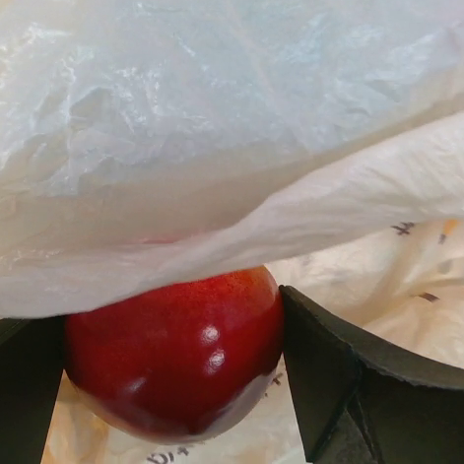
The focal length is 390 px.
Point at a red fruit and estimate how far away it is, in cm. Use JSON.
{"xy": [170, 363], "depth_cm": 10.3}
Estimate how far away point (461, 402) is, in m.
0.046
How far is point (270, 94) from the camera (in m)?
0.195
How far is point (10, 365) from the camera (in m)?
0.092
